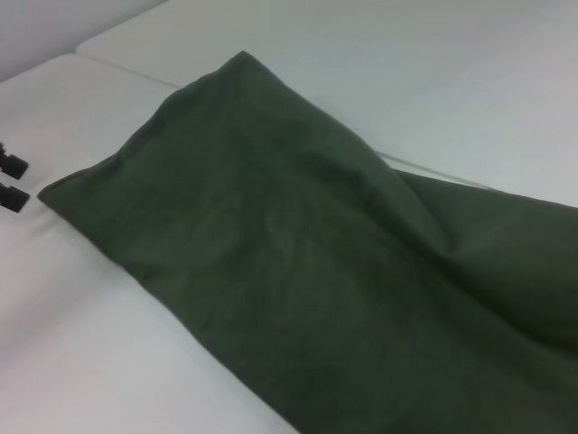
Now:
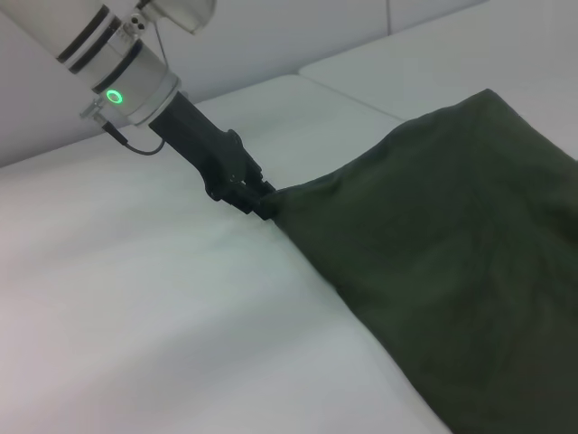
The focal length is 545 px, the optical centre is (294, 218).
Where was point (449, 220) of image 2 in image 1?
[227, 180]
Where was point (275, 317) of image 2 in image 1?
[63, 309]
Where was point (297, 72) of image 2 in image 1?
[74, 50]
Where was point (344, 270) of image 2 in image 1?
[131, 248]
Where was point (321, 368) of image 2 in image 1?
[112, 346]
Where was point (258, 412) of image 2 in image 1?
[52, 404]
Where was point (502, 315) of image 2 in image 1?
[272, 258]
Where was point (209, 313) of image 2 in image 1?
out of view
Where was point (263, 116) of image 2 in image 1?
[39, 102]
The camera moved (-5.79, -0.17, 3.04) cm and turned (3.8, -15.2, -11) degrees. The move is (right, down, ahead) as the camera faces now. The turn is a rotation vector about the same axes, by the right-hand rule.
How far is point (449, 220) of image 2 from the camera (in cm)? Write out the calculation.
Match in image 1: (227, 180)
Lens distortion: small
Without the rotation = (227, 180) rotated by (-3.8, 15.2, 11) degrees = (377, 218)
Parallax in x = 377 − 449 = -72 px
Pixels from centre = 377 − 294 = 83 px
Depth = (focal length × move right − pixels from centre × move ahead) ÷ parallax = (545 × (-5.79) − 83 × 3.04) ÷ (-72) = (-3155.55 − 252.32) ÷ (-72) = -3407.87 ÷ (-72) = 47.3 cm
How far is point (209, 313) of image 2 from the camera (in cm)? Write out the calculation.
Match in image 1: out of view, so can't triangulate
Depth by eye ≈ 43.4 cm
